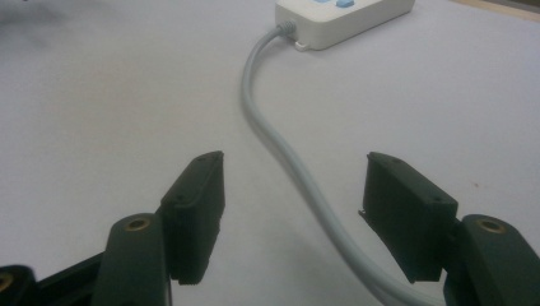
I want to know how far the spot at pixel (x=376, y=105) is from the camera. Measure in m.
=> 0.217
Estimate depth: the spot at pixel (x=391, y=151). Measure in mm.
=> 185
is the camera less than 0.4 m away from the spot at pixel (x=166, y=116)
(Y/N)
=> Y
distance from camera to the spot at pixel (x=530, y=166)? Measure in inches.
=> 7.0
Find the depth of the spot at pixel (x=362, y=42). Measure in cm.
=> 28.0
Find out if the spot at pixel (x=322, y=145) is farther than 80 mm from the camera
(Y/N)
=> Y
